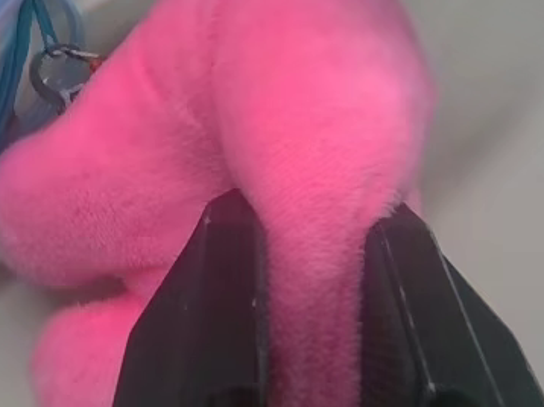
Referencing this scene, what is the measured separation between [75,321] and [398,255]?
0.070m

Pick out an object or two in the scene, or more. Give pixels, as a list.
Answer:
- small metal zipper ring [55, 78]

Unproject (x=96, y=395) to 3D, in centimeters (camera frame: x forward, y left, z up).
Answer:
(10.1, 2.9, -3.2)

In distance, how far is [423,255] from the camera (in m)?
0.071

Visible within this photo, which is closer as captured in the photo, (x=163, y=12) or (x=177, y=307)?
(x=177, y=307)

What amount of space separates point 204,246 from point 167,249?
40 mm

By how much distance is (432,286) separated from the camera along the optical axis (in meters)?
0.068

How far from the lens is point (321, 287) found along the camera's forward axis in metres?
0.074

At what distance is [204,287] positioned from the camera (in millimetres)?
66

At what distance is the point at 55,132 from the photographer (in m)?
0.115

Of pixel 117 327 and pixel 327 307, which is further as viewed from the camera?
pixel 117 327

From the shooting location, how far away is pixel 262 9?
9.0 centimetres

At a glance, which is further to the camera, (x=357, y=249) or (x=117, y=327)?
(x=117, y=327)

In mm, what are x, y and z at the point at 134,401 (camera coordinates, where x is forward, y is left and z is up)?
(61, 14, -20)

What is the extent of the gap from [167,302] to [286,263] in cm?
1.6

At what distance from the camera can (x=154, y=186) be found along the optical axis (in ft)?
0.343

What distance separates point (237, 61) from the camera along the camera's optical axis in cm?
8.9

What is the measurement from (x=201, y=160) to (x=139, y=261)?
0.079 feet
